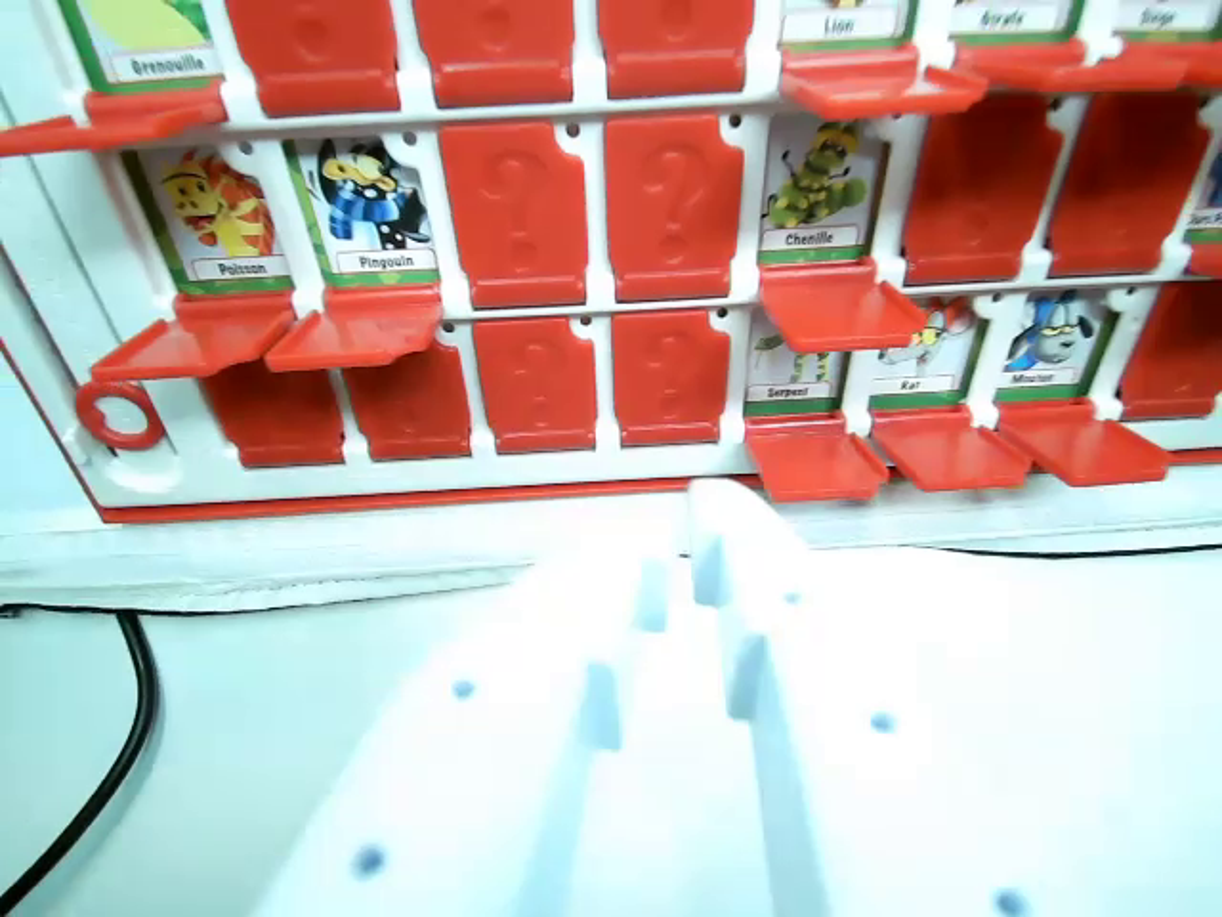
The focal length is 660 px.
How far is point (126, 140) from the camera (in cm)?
11.0
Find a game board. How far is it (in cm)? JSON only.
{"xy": [573, 493], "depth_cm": 18.1}
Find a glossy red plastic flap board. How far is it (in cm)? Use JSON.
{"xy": [573, 287], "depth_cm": 14.6}
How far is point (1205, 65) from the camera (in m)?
0.11
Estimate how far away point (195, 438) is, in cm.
16.6
